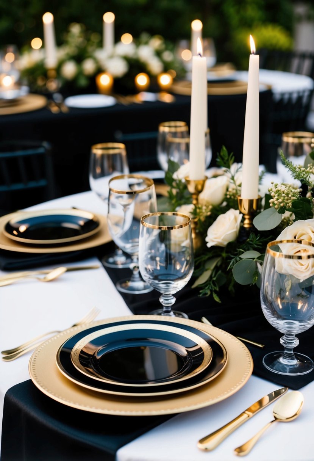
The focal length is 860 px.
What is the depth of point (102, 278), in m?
1.65
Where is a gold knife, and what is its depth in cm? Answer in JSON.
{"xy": [238, 421], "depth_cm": 114.1}
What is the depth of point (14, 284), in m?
1.62
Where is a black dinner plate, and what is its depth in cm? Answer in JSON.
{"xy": [139, 389], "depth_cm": 115.3}
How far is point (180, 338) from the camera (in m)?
1.30
